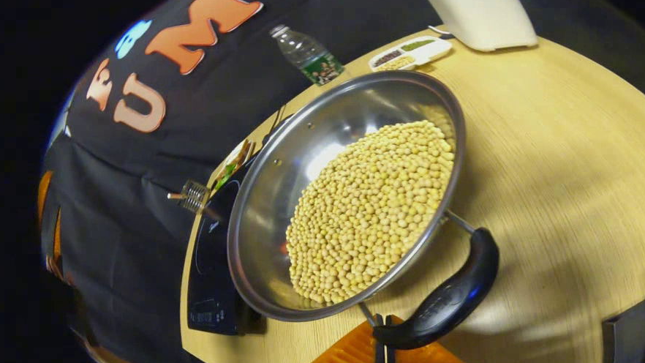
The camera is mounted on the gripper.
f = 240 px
measured depth of the table at [569, 169]: 11cm
closer to camera (the point at [210, 104] vs the point at [251, 179]): The point at [251, 179]
